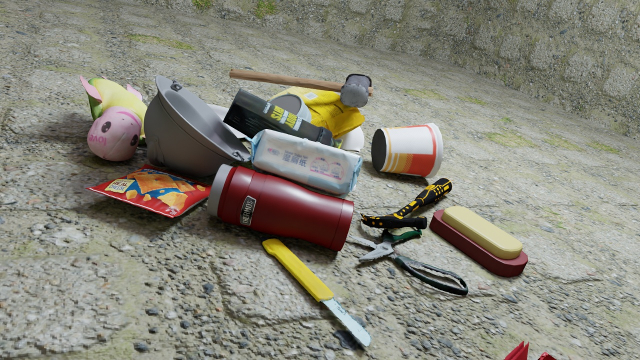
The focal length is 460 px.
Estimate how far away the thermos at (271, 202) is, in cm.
67.8
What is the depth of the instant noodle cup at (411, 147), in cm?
101.3
